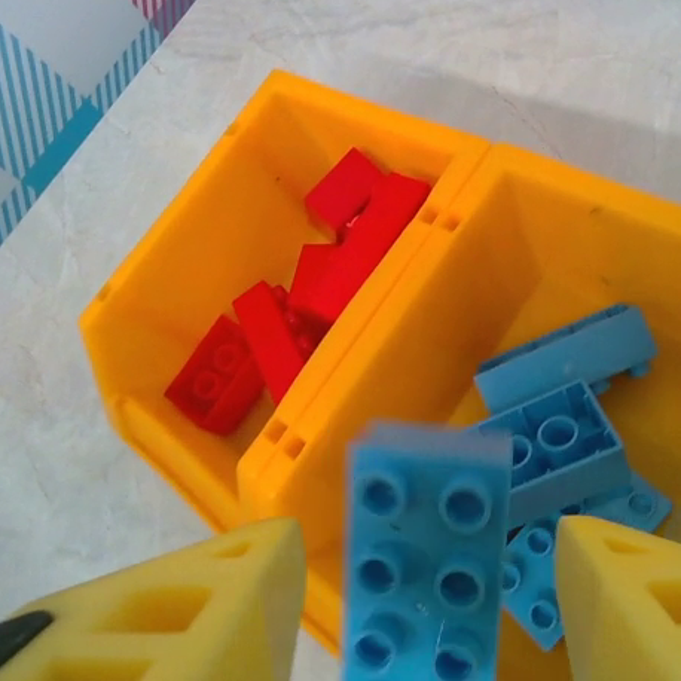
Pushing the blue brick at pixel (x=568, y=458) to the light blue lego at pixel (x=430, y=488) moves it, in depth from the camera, closer
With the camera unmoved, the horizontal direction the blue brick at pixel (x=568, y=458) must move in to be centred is left.
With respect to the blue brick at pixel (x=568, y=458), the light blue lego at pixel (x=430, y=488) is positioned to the left in the frame.
